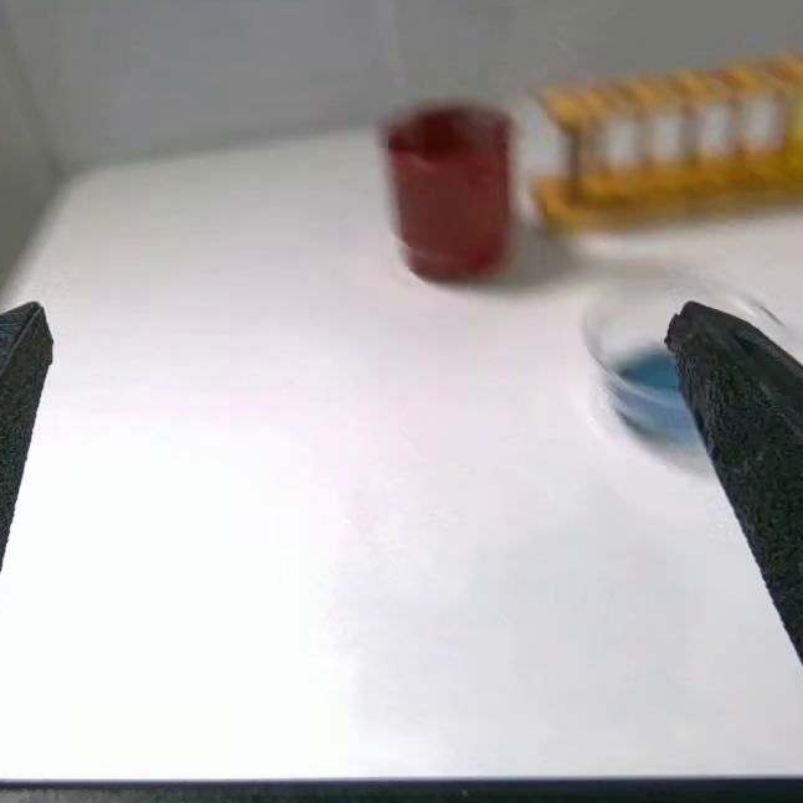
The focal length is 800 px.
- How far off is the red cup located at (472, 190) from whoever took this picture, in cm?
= 46.2
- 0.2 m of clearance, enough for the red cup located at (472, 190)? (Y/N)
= Y
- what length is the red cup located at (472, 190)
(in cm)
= 11.2
